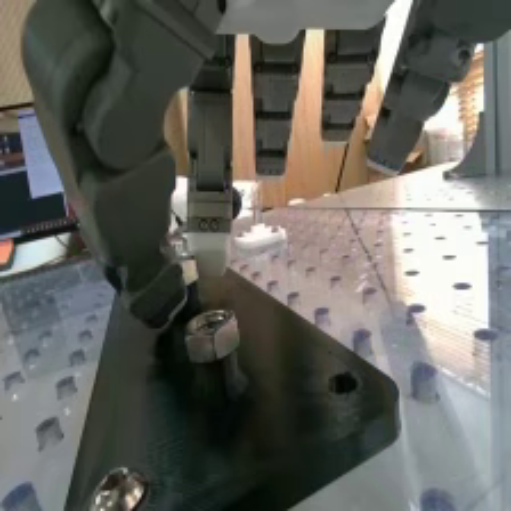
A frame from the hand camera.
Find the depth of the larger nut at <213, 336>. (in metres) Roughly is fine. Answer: 0.07 m.
